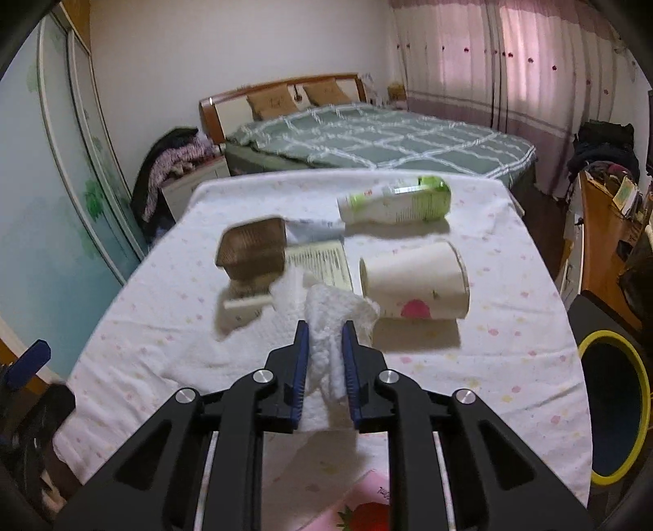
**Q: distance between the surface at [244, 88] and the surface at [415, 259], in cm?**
about 249.2 centimeters

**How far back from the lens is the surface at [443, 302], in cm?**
about 18.3 centimeters

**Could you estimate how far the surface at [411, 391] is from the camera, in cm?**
about 6.9 centimeters

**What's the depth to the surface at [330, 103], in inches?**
about 87.5 inches

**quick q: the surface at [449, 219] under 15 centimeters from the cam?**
no

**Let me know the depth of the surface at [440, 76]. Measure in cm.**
about 215.5 centimeters

